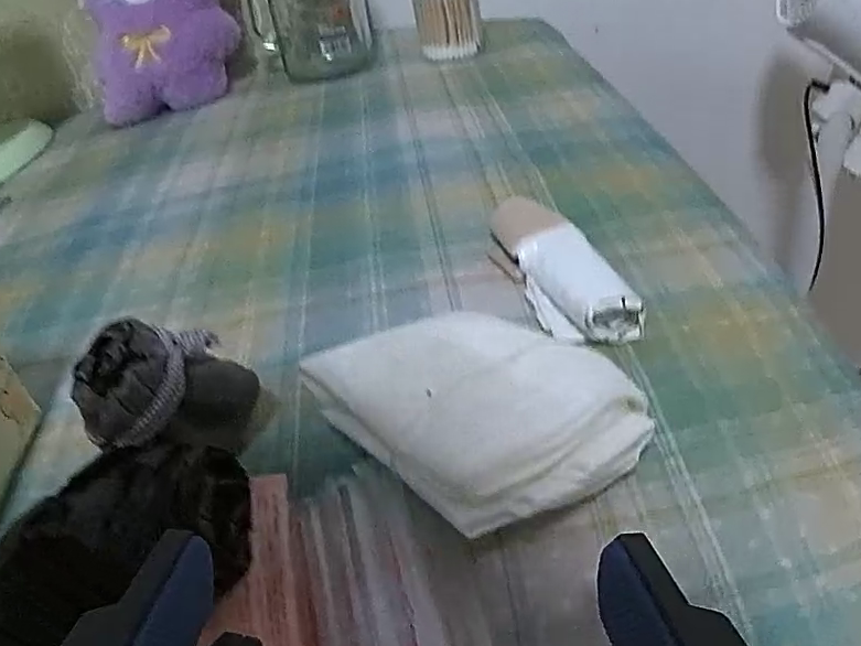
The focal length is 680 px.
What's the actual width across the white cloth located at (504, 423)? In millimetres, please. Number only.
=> 73
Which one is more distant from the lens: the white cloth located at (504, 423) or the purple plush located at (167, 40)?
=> purple plush
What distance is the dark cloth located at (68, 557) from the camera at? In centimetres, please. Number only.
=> 16
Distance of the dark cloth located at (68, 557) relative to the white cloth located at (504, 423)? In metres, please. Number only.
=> 0.12
